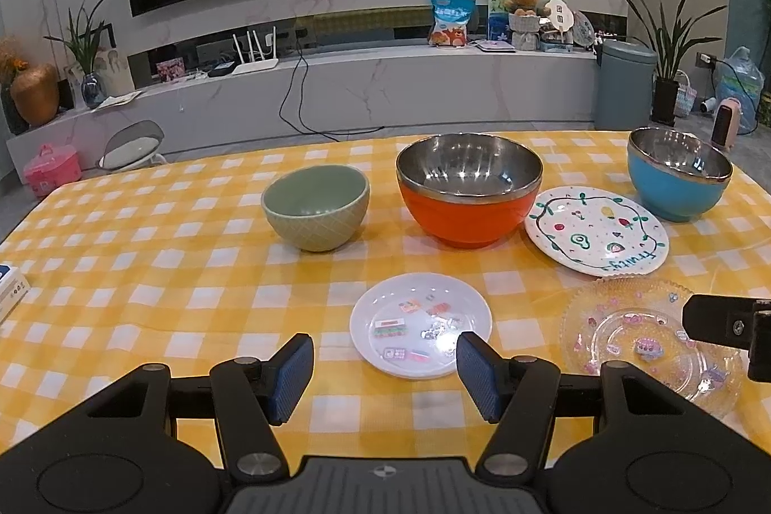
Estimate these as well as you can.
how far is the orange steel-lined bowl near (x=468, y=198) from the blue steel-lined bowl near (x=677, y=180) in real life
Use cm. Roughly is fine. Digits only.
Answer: 22
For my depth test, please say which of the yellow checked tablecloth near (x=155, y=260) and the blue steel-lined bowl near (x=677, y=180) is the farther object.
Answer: yellow checked tablecloth
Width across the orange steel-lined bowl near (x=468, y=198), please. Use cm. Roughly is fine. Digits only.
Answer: 11
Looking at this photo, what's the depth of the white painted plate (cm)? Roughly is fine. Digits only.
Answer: 36
